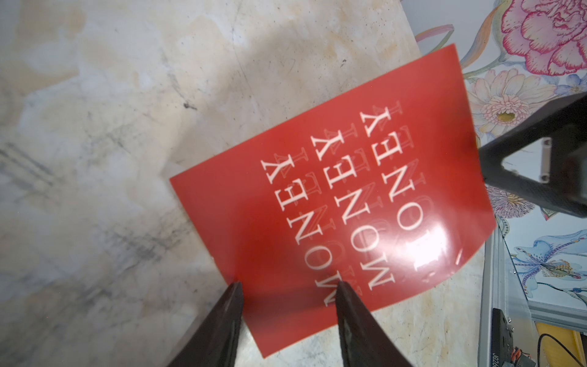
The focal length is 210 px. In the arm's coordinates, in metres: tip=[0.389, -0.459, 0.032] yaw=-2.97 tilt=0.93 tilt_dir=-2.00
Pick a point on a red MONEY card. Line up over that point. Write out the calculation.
Red MONEY card: pixel (333, 203)
Where the gripper would land: (287, 293)
Gap right in the image: about 0.010 m
Gap up in the image: about 0.038 m
Image right, in the arm's axes = (cos(yaw), sin(yaw)) = (cos(-2.97), sin(-2.97)) = (-0.985, -0.171)
Image up, in the arm's axes = (-sin(yaw), cos(yaw)) = (0.171, -0.985)
Move = gap right * image right + gap up * image up = 0.010 * (-0.985, -0.171) + 0.038 * (0.171, -0.985) = (-0.003, -0.039) m
Goal = tip + move = (0.389, -0.459) + (-0.003, -0.039) = (0.386, -0.498) m
Length of the move = sqrt((-0.003)^2 + (-0.039)^2) = 0.039 m
Lined up already (within 0.02 m)? 0.039 >= 0.02, so no
